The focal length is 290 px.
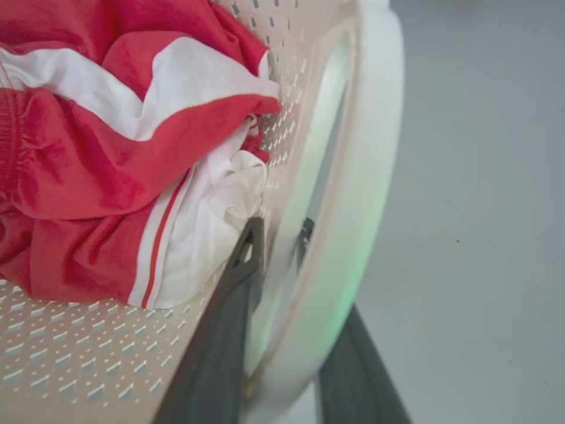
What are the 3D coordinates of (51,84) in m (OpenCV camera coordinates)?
(-0.124, -0.068, 0.150)

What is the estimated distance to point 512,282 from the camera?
0.274 metres

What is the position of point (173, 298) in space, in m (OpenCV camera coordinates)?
(-0.071, 0.056, 0.189)

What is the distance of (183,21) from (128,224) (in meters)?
0.120

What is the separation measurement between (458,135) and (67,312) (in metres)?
0.331

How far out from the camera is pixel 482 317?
0.897 feet

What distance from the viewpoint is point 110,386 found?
0.144m

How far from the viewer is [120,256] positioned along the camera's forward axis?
0.172 meters

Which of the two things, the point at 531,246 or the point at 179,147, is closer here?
the point at 179,147

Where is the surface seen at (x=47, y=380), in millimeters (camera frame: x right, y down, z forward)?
(-117, 84, 139)

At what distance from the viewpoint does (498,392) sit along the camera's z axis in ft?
0.914

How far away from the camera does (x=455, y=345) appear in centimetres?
27.3

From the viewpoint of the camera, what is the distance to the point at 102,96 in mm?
152

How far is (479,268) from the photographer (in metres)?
0.270

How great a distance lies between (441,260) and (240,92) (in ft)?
0.746

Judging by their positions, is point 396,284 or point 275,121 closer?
point 275,121

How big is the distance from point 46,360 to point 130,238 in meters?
0.075

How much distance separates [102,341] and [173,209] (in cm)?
8.6

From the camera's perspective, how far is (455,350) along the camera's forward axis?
27.3 cm

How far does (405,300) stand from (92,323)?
24.4 cm

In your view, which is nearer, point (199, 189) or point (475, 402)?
point (199, 189)
